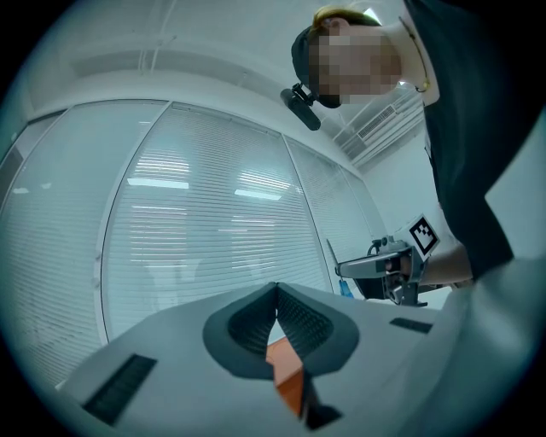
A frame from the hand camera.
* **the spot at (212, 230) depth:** 20.4 in
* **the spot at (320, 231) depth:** 33.6 in
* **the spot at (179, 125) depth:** 24.6 in
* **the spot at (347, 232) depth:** 41.2 in
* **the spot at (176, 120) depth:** 24.5 in
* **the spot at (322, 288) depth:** 26.5 in
